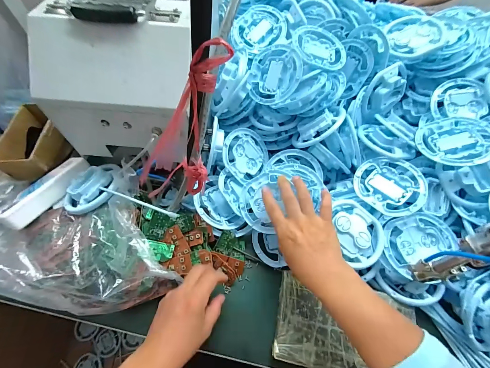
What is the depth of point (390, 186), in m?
0.387
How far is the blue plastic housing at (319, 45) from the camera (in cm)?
45.6
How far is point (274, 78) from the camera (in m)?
0.428
